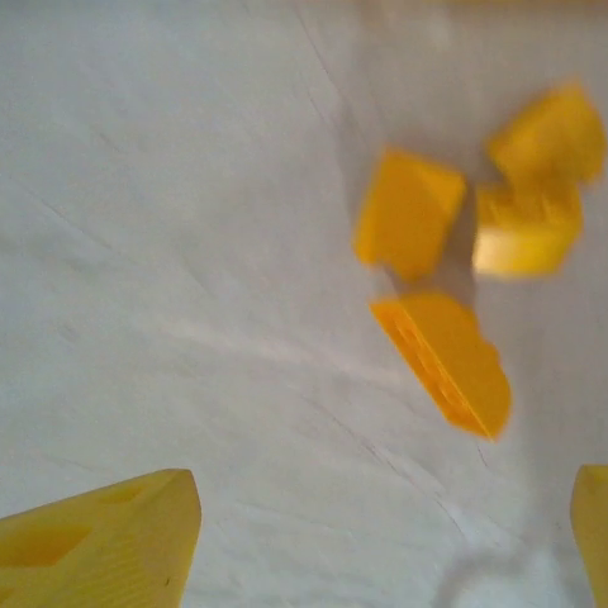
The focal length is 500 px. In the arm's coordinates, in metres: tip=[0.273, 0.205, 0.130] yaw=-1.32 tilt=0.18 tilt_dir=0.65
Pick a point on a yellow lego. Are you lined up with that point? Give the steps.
Yellow lego: at (433, 332)
Spot straight below the gripper: (399, 326)
Offset right in the image ≈ 0.013 m
Offset up in the image ≈ 0.001 m
Image right, in the arm's axes = (cos(yaw), sin(yaw)) = (cos(-1.32), sin(-1.32)) = (0.248, -0.969)
Image up, in the arm's axes = (-sin(yaw), cos(yaw)) = (0.969, 0.248)
Move = offset right × image right + offset up × image up = 0.013 × (0.248, -0.969) + 0.001 × (0.969, 0.248) = (0.004, -0.012) m
New position = tip + move = (0.273, 0.205) + (0.004, -0.012) = (0.277, 0.193) m
Distance to move = √(0.004² + (-0.012)²) = 0.013 m
Lined up (within 0.02 m)? 0.013 < 0.02, so yes
